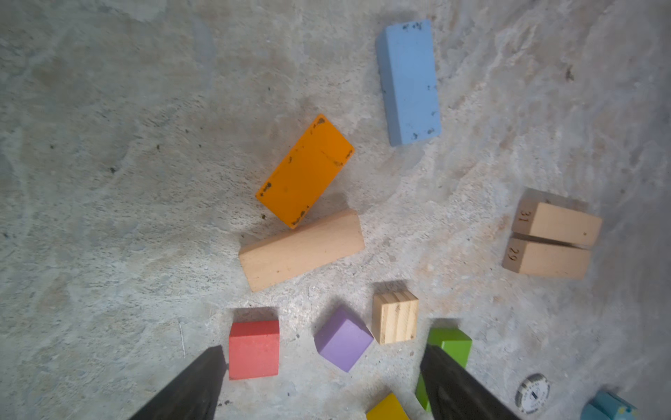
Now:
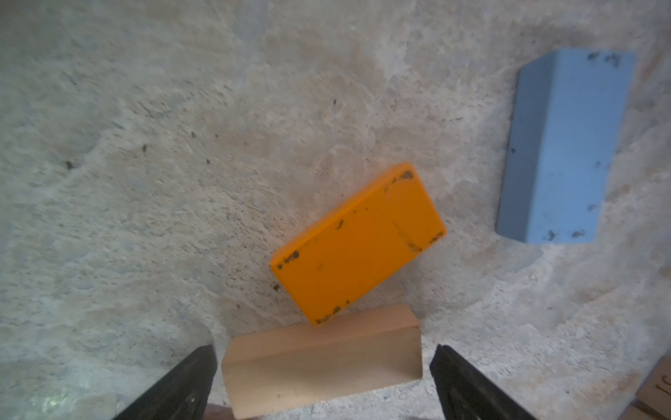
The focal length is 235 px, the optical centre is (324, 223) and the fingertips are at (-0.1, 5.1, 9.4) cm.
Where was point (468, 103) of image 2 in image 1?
[350, 69]
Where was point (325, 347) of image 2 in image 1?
[301, 238]
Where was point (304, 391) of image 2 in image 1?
[293, 266]
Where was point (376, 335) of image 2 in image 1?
[330, 223]
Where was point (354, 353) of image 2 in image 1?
[320, 238]
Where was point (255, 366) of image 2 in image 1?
[259, 253]
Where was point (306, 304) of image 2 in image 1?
[283, 214]
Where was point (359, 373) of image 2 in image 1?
[326, 250]
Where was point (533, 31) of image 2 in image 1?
[377, 17]
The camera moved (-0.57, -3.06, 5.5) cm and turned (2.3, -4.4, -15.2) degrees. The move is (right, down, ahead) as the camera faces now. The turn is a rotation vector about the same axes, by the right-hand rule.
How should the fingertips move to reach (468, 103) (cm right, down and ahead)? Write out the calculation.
Same point in image 1: (350, 69)
Lens distortion: small, but non-square pixels can throw off triangulation
Depth ≈ 8.9 cm
Right of the camera ≈ 5.5 cm
Down from the camera ≈ -4.3 cm
From the fingertips = (right, down, depth) - fingertips = (5.5, -4.3, 8.9) - (-0.1, 5.1, 9.4) = (5.6, -9.4, -0.5) cm
Between the fingers? no
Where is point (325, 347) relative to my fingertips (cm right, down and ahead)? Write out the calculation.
Same point in image 1: (301, 238)
Lens distortion: small
With the camera's turn undone = (301, 238) rotated by (-2.3, 4.4, 15.2) degrees = (315, 243)
Parallax in y = 243 - 347 = -104 px
Pixels from centre = 243 - 223 = 20 px
Depth = (focal length × move down - pixels from centre × move ahead) / parallax = (235 × (-3.06) - 20 × 5.5) / (-104) = (-719.1 - 110) / (-104) = -829.1 / (-104) = 8.0 cm
Right of the camera ≈ 0.1 cm
Down from the camera ≈ 3.9 cm
From the fingertips = (right, down, depth) - fingertips = (0.1, 3.9, 8.0) - (-0.1, 5.1, 9.4) = (0.2, -1.2, -1.4) cm
Between the fingers? maybe
